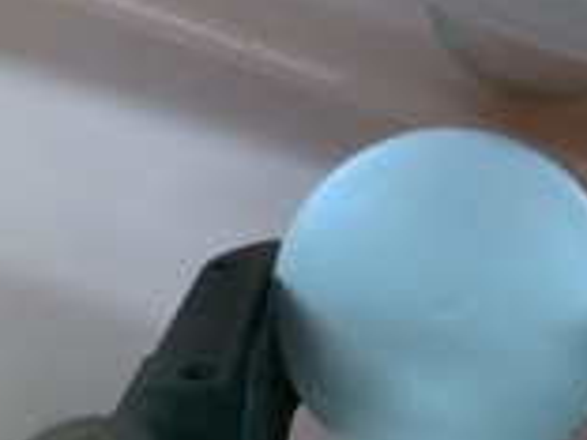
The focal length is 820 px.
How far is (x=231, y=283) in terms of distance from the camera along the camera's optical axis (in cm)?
9.2

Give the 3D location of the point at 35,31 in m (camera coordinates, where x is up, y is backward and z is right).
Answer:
(0.041, -0.187, -0.056)

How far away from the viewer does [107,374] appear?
0.191m

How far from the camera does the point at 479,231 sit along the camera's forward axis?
0.085 meters

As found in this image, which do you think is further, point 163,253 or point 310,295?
point 163,253

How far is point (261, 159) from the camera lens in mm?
182

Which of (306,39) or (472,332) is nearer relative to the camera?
(472,332)

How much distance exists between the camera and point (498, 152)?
0.087m

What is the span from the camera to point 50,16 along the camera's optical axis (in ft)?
0.612

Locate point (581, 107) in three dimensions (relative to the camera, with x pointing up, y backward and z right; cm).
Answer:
(2.4, -16.7, 6.0)

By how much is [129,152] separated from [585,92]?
99 mm

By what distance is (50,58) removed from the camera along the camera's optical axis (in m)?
0.187

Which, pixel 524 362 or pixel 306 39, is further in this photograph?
pixel 306 39

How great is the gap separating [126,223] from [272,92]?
0.044m

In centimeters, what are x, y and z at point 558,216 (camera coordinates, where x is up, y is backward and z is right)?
(0.0, -8.5, 2.8)

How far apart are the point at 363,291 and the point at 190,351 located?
2.0 centimetres

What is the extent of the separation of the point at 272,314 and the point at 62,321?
0.114 meters

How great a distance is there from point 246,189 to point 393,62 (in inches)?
1.67

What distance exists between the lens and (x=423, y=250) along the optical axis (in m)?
0.086

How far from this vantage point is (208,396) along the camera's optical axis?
0.233 ft
